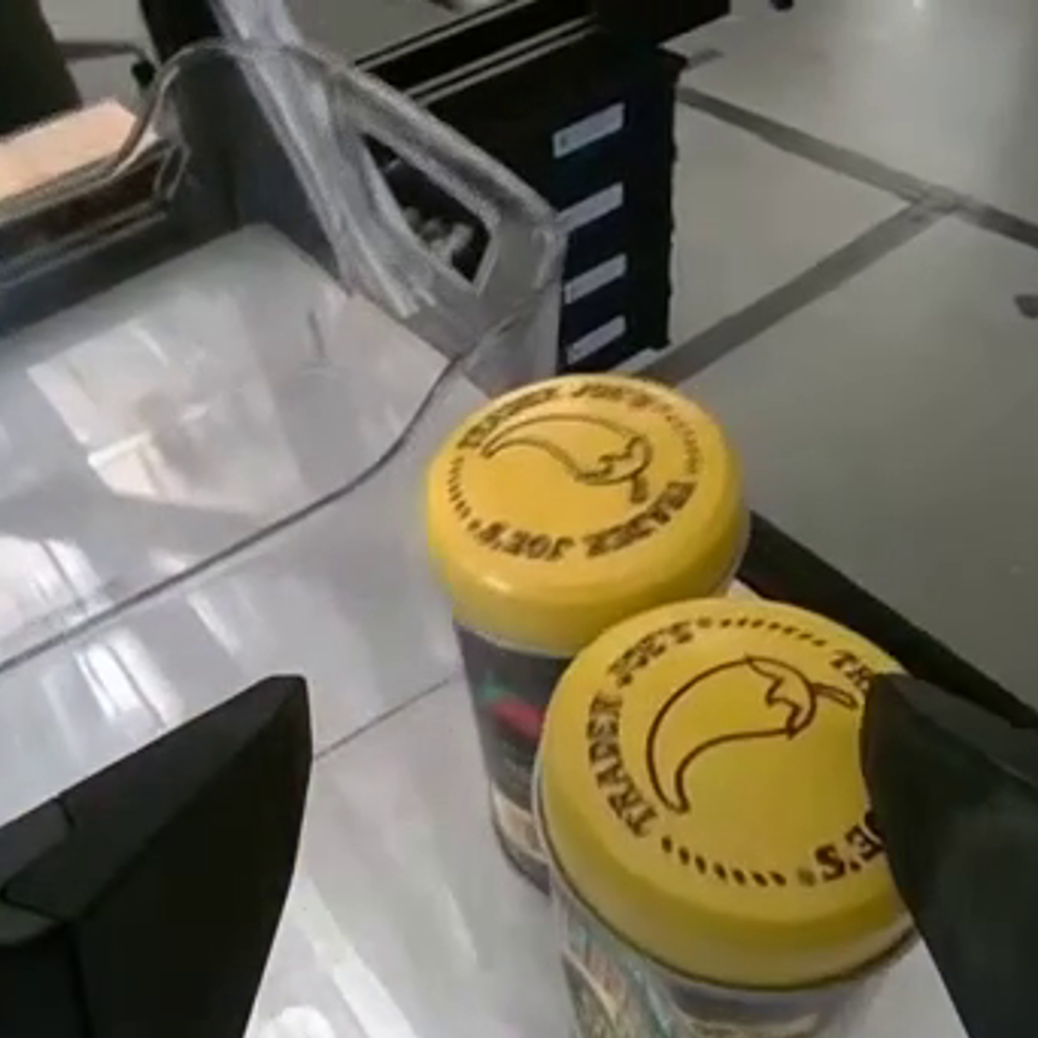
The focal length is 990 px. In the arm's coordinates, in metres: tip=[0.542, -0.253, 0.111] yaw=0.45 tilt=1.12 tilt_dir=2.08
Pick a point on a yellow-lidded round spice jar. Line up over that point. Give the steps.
Yellow-lidded round spice jar: at (726, 896)
Where the gripper would land: (602, 760)
Offset right in the image ~ 0.011 m
Offset up in the image ~ -0.018 m
Image right, in the arm's axes = (cos(yaw), sin(yaw)) = (cos(0.45), sin(0.45)) = (0.900, 0.435)
Image up, in the arm's axes = (-sin(yaw), cos(yaw)) = (-0.435, 0.900)
Move = offset right * image right + offset up * image up = 0.011 * (0.900, 0.435) + (-0.018) * (-0.435, 0.900) = (0.018, -0.011) m
Target = tip + move = (0.542, -0.253) + (0.018, -0.011) = (0.560, -0.264) m
Length of the move = sqrt(0.018**2 + (-0.011)**2) = 0.021 m
Lined up before the move (within 0.02 m)? 0.021 >= 0.02, so no
